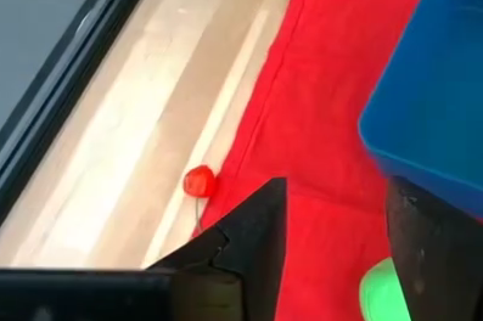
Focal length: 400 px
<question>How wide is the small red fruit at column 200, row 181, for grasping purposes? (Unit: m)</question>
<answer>0.024 meters</answer>
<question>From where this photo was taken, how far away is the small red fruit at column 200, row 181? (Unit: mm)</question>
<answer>286 millimeters</answer>
